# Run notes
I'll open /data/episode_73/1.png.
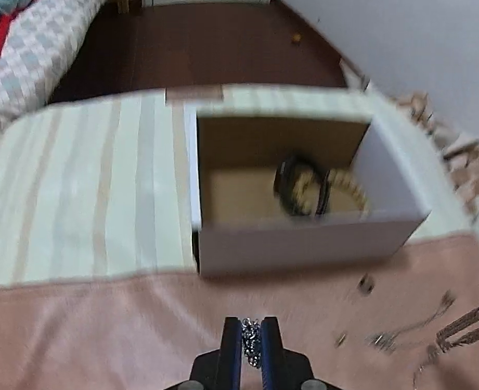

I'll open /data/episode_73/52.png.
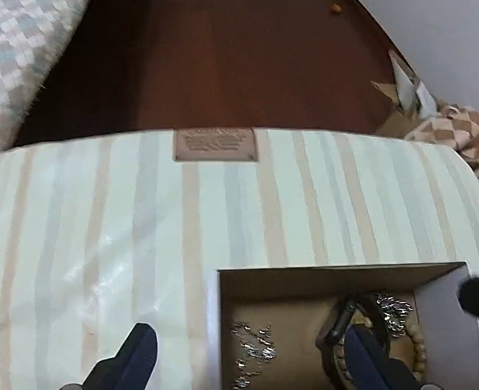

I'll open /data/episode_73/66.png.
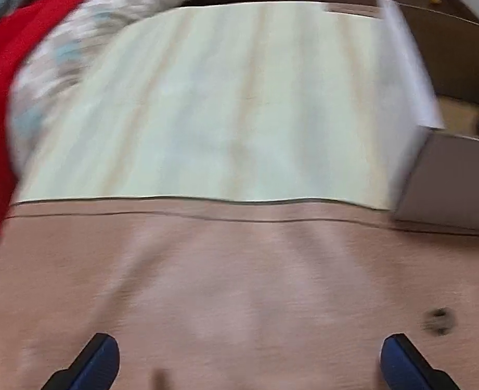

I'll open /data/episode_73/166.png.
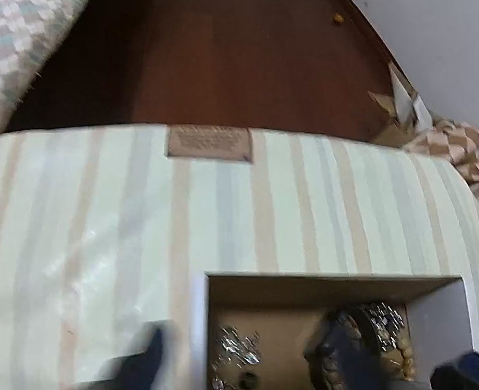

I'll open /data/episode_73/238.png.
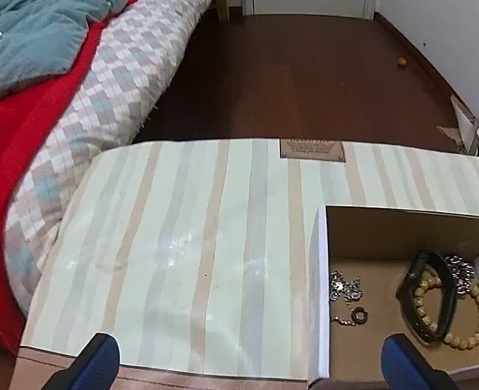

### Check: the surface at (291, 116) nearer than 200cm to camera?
yes

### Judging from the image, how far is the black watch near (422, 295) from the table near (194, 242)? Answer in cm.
21

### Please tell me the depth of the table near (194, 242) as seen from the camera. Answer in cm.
29

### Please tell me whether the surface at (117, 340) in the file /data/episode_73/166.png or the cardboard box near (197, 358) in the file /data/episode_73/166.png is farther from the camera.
surface at (117, 340) in the file /data/episode_73/166.png

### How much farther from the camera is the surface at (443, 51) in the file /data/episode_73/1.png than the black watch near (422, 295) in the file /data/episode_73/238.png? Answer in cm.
58

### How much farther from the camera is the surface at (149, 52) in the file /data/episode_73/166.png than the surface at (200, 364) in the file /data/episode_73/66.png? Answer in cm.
89

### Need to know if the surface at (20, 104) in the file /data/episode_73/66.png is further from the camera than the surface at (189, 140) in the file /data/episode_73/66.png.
yes

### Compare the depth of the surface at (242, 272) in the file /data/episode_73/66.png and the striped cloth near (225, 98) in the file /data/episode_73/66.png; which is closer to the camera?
surface at (242, 272) in the file /data/episode_73/66.png

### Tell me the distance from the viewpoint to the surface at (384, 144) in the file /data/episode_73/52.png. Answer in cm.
31

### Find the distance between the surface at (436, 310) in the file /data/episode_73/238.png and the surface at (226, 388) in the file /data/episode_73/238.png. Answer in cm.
19

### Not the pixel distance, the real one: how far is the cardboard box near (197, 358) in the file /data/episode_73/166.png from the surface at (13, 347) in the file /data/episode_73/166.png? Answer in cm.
15

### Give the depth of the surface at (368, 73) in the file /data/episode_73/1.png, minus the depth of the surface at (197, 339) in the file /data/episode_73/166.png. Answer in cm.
112

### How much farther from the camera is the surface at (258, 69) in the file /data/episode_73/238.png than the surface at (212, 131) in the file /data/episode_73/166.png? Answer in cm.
112

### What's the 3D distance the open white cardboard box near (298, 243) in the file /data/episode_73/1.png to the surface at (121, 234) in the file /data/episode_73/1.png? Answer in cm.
15

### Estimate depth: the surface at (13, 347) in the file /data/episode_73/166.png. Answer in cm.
16

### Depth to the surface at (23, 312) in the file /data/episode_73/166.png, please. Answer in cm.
18

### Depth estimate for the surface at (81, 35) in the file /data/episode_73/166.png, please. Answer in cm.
104

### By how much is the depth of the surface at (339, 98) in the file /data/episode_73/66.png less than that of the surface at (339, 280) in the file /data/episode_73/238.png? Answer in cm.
4

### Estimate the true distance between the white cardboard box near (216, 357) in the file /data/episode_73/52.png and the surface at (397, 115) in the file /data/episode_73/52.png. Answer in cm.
77

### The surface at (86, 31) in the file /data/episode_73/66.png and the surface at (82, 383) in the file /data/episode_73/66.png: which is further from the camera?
surface at (86, 31) in the file /data/episode_73/66.png

